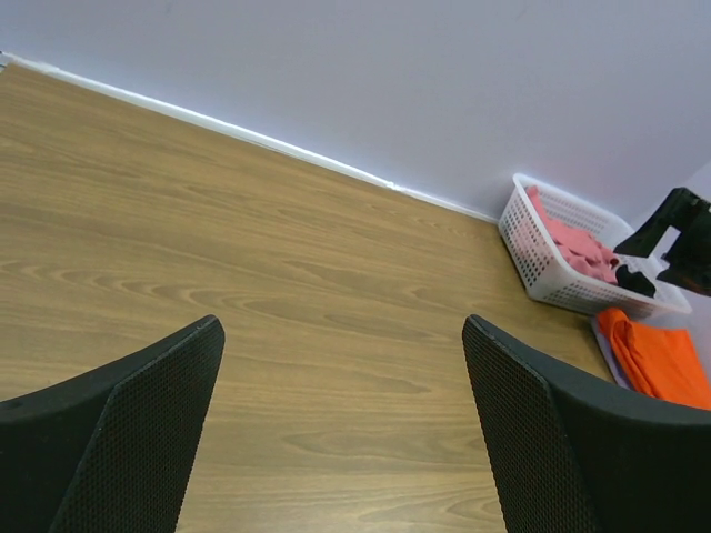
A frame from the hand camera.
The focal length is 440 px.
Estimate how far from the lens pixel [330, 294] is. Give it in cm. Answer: 53.8 centimeters
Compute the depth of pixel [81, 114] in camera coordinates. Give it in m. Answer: 0.541 meters
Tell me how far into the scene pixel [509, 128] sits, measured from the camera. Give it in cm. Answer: 75.1 centimeters
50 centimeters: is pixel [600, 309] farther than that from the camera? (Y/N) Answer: Y
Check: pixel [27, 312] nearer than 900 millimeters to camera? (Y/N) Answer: Y
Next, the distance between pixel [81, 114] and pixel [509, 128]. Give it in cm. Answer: 64.7 centimeters
